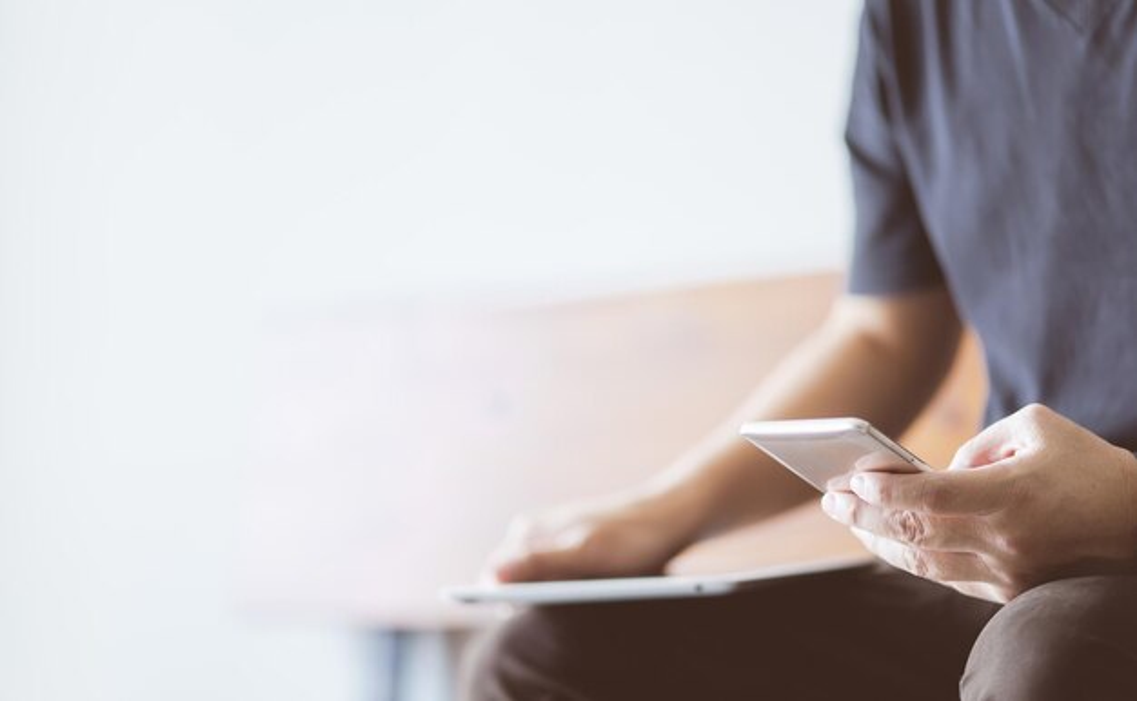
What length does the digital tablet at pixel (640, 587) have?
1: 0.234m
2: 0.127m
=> 1
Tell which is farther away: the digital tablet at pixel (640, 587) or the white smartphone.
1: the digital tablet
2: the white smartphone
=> 1
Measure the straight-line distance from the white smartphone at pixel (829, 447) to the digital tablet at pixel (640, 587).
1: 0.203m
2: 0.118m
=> 1
